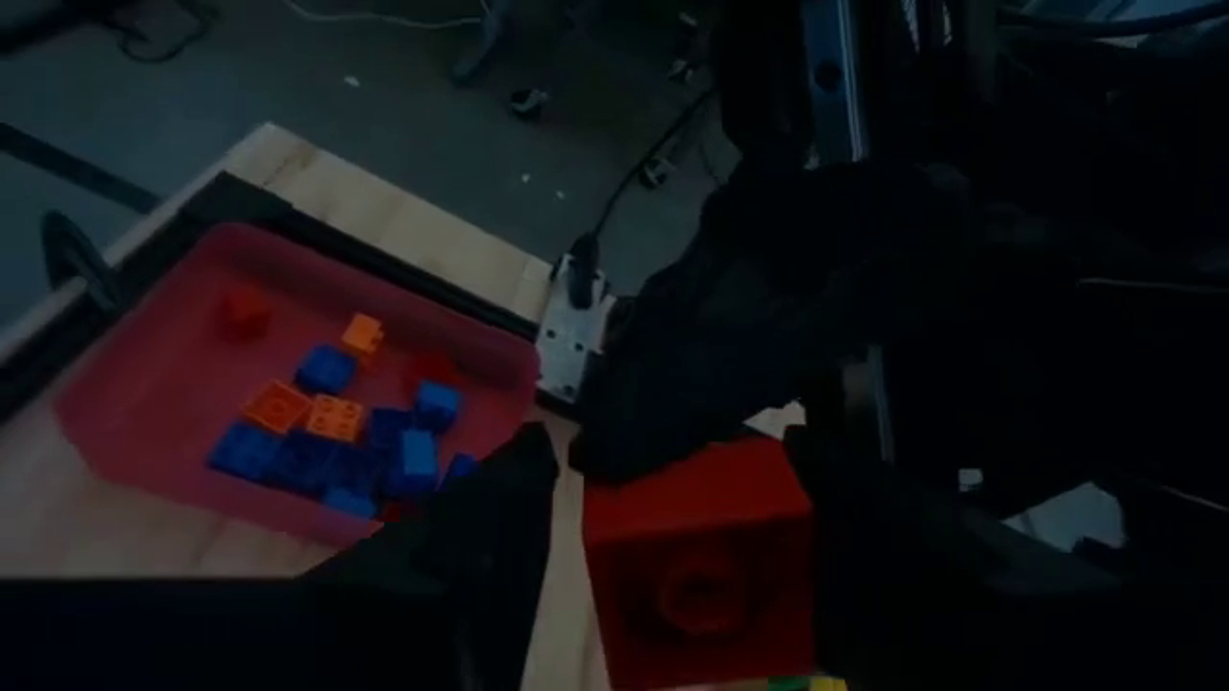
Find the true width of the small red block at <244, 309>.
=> Approximately 4.0cm.
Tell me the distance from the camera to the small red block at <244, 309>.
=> Approximately 44.6cm.
